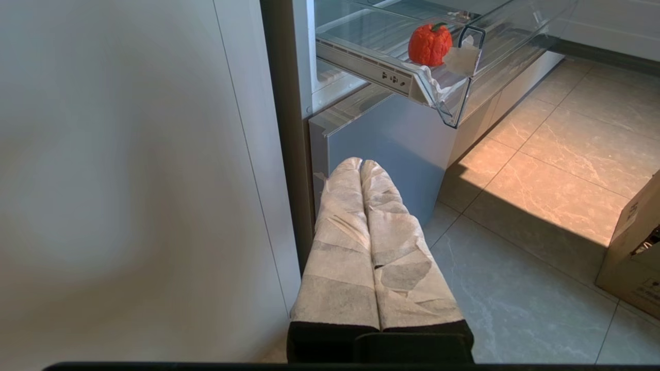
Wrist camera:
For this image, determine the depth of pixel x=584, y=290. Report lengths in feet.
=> 4.0 feet
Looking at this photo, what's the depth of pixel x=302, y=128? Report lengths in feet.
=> 2.0 feet
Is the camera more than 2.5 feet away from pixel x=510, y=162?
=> Yes
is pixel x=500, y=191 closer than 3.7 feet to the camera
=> No
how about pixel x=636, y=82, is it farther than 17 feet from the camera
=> No
